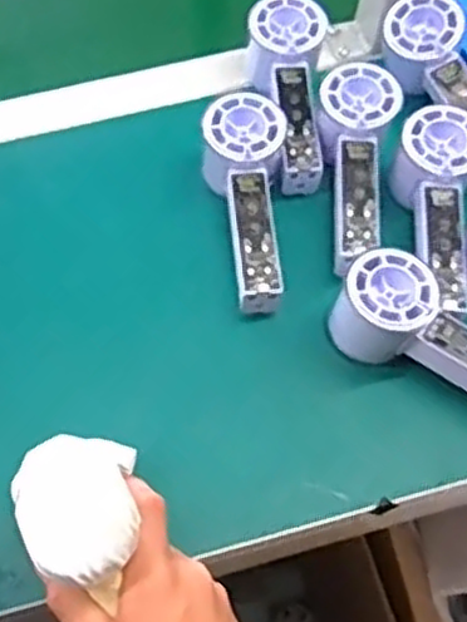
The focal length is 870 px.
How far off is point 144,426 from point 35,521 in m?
0.159

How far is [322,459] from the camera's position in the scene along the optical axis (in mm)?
574

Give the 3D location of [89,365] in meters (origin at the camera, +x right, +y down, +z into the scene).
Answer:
(-0.099, 0.038, 0.590)

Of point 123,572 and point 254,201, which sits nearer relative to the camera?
point 123,572

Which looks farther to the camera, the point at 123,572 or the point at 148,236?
the point at 148,236

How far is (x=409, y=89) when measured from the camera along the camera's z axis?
27.60 inches

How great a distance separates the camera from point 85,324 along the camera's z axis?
1.977 ft

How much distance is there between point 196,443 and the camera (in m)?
0.581

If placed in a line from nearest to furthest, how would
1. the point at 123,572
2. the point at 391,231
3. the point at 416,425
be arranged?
1. the point at 123,572
2. the point at 416,425
3. the point at 391,231

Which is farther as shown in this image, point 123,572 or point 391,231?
point 391,231

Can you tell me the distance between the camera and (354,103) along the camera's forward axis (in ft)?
2.081

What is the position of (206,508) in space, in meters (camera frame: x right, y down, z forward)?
(-0.018, 0.128, 0.559)

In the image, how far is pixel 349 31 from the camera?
74.9 cm

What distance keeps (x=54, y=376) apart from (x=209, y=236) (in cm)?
15.1

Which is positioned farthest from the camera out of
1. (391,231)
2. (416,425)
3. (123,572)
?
(391,231)

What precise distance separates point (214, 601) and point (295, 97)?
37.8cm

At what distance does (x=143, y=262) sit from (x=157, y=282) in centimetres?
1.9

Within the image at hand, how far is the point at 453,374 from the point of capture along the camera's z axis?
21.75 inches

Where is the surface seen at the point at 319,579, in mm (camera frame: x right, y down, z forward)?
(112, 358, 1165)

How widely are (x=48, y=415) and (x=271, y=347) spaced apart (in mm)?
158

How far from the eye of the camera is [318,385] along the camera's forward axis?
1.935 feet

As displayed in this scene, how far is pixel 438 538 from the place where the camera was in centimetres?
100.5

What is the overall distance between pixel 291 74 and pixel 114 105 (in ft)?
0.490
